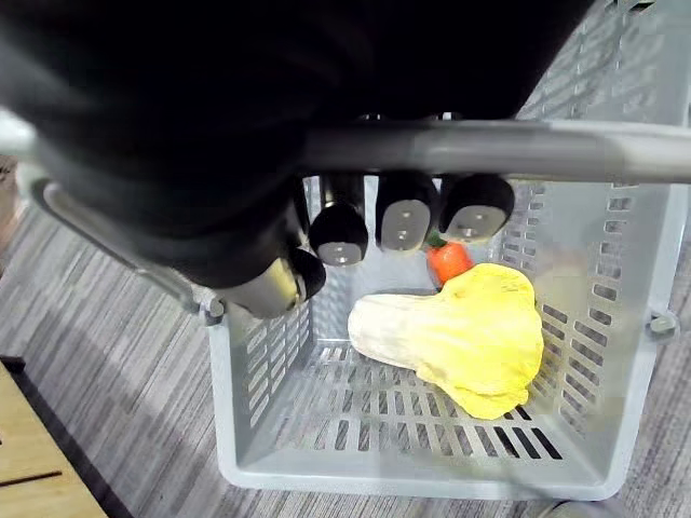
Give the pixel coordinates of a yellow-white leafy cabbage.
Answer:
(463, 336)

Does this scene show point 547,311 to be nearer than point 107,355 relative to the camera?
Yes

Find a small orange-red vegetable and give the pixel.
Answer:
(448, 260)

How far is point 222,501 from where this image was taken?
2.344 feet

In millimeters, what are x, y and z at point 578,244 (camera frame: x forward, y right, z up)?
(249, 183, 20)

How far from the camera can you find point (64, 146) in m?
0.046

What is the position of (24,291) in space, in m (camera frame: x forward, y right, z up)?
(1.025, -0.990, -0.066)

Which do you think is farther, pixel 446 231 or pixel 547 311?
pixel 547 311

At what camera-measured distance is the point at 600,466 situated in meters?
0.213

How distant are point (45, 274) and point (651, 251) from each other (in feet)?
4.463

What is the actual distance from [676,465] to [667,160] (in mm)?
725

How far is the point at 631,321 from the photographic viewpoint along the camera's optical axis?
19.8 centimetres

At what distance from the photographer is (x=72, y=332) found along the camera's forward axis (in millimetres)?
932

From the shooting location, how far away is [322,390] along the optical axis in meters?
0.297

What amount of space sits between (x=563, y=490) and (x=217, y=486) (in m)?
0.742

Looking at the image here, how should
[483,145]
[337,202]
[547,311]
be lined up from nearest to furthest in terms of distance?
[483,145] → [337,202] → [547,311]

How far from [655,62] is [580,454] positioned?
248 mm

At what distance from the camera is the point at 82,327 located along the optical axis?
3.036 feet

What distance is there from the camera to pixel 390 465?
0.230 m
